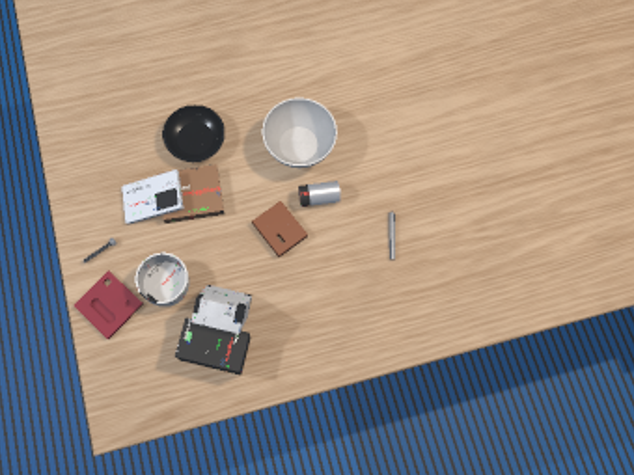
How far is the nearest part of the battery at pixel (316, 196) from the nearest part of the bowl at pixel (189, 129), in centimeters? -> 13.7
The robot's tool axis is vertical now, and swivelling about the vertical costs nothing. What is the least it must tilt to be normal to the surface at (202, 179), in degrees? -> 0
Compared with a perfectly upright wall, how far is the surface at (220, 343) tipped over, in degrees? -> 90
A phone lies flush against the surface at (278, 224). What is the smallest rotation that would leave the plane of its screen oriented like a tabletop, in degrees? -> 1
